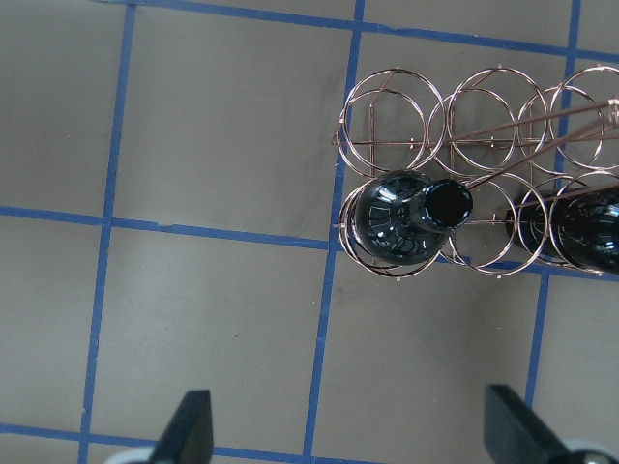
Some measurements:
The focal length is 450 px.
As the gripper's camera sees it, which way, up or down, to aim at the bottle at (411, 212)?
Head up to aim at the bottle at (411, 212).
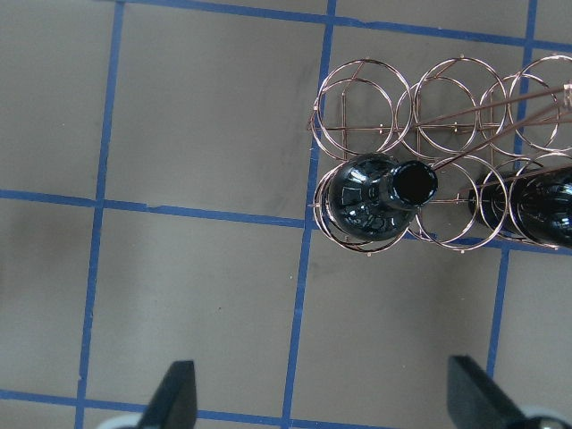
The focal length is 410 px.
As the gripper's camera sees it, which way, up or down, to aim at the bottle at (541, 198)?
Head up to aim at the bottle at (541, 198).
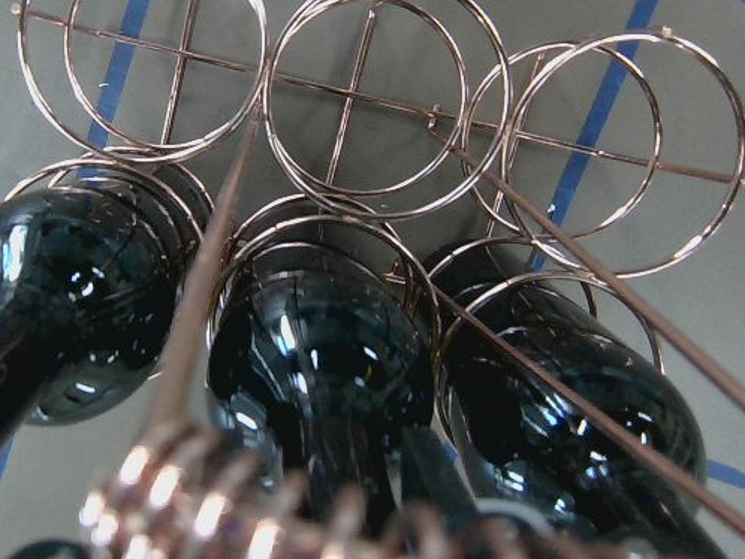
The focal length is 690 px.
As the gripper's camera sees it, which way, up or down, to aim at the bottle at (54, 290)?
Head up to aim at the bottle at (54, 290).
